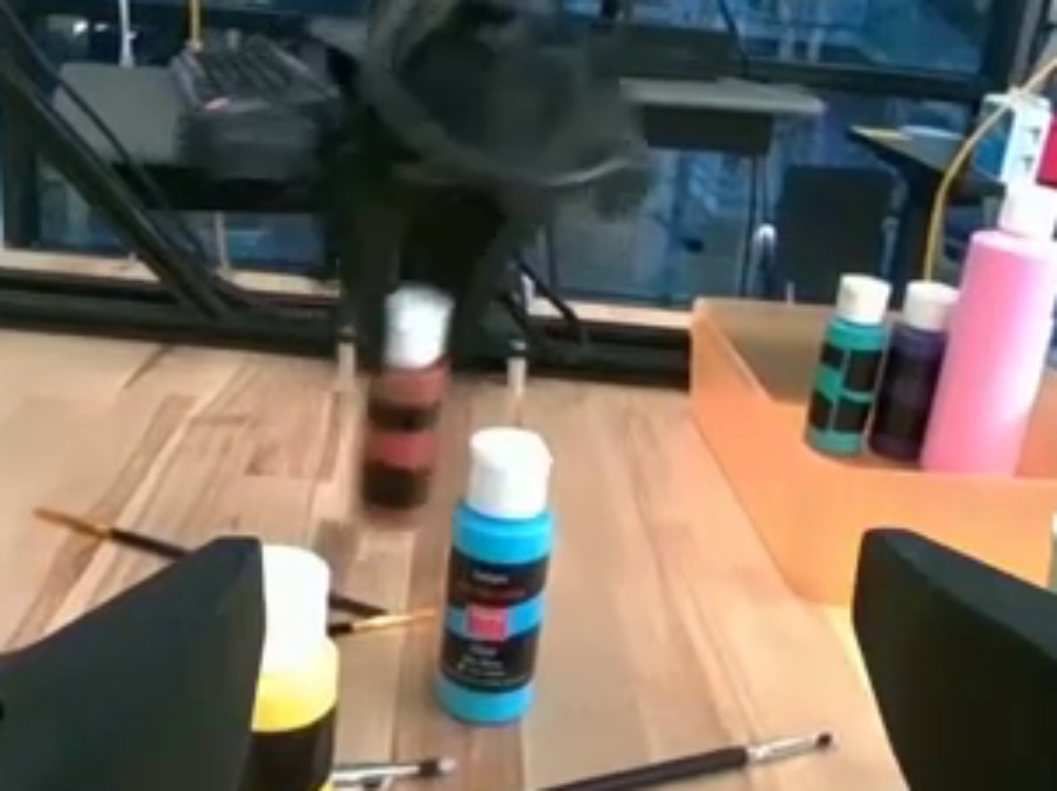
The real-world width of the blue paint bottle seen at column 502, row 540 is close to 0.031 m.
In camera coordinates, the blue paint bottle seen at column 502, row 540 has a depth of 0.364 m.
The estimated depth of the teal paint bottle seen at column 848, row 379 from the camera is 0.653 m.
